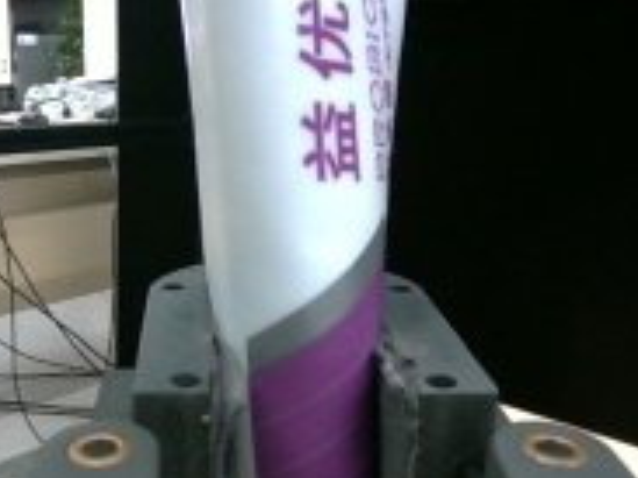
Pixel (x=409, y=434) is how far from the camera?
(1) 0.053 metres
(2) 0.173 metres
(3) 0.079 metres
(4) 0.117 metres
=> (3)
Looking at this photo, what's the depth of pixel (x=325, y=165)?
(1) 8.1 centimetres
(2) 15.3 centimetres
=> (1)
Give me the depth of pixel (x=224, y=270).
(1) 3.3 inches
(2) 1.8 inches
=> (1)
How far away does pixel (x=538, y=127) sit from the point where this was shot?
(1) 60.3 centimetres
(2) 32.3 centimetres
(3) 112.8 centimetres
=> (3)
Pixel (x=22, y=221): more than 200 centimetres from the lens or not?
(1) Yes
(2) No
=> (2)
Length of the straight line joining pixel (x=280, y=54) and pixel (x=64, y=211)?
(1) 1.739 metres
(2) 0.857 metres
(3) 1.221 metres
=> (1)
